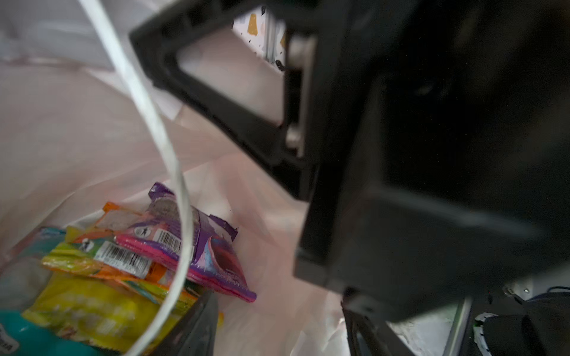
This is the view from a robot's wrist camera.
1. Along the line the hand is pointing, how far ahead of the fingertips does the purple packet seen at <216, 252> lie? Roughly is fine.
0.10 m.
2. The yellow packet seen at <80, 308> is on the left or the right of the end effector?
Left.
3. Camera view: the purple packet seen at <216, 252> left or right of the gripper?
Left.
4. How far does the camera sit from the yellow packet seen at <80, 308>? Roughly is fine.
0.13 m.
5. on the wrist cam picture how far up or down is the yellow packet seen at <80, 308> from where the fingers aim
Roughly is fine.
0.03 m down.
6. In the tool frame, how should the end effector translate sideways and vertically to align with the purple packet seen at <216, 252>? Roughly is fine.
0.07 m left, 0.06 m down.
